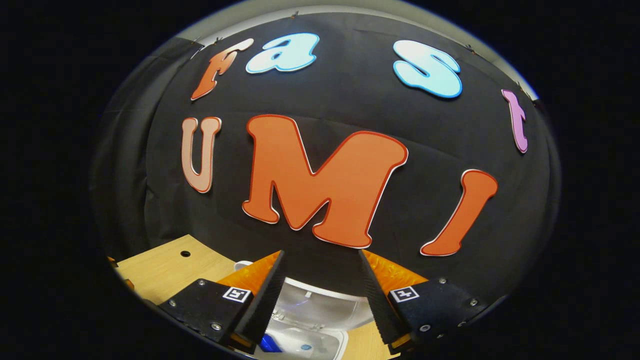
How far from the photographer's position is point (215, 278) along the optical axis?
409 millimetres

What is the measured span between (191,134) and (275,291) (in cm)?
56.8

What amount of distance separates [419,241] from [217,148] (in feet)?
1.959

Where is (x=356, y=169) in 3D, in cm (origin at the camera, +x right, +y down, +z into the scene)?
(6.8, -3.3, 29.6)

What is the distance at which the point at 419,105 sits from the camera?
0.235 m

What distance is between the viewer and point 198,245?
1.817 ft

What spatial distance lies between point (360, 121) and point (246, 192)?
320 mm

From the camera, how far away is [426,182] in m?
0.282

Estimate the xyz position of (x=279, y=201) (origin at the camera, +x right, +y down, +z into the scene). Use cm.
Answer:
(-9.3, 4.3, 35.3)

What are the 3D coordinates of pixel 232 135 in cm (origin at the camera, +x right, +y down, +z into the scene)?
(-21.8, -13.8, 33.6)

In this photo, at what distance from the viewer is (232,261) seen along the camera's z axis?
1.820 ft

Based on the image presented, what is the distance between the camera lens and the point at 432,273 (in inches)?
13.59

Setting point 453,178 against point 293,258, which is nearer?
point 453,178

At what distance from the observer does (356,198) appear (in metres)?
0.313

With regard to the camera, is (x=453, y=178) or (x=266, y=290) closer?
(x=266, y=290)

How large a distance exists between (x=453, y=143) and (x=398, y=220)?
232mm

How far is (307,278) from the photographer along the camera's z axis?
431 millimetres

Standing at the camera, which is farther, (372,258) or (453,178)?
(453,178)

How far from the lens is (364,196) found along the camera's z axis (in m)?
0.309

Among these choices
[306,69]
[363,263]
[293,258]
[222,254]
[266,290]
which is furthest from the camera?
[222,254]

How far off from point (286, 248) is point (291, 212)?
0.138m

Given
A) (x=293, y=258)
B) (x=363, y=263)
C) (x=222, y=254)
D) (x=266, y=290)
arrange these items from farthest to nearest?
(x=222, y=254) → (x=293, y=258) → (x=363, y=263) → (x=266, y=290)

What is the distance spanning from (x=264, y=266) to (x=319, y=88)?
33.9 cm
